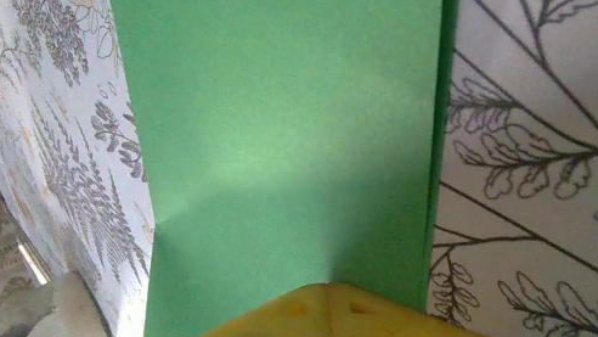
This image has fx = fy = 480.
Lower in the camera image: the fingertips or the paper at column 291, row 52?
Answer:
In the camera image, the fingertips appear lower than the paper at column 291, row 52.
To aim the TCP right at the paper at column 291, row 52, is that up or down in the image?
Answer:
Up, in its own frame.
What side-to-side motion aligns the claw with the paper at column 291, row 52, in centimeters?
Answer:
It's 0.7 cm to the left.
